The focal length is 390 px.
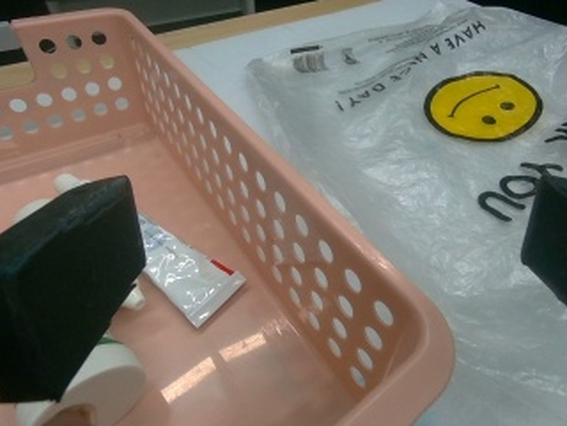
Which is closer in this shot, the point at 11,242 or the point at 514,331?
the point at 11,242

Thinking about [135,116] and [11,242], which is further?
[135,116]

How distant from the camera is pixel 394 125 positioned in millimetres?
309

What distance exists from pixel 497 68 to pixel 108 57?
1.192 ft

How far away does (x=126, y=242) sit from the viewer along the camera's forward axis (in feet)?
0.256

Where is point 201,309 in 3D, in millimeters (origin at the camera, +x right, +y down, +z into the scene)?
(-40, 48, 193)

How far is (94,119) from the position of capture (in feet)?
0.952

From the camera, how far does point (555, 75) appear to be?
375 millimetres

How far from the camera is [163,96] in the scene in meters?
0.242

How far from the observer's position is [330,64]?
381mm

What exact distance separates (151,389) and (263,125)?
0.209 m

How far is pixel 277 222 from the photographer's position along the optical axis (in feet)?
0.543

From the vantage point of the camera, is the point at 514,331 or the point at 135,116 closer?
the point at 514,331

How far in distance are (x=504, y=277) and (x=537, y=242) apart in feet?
0.505

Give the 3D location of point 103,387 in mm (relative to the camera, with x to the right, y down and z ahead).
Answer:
(-65, 63, 144)

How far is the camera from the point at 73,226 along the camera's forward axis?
65mm

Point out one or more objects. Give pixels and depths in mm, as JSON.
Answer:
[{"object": "bag", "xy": [470, 160], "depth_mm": 279}]

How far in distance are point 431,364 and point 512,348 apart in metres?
0.117
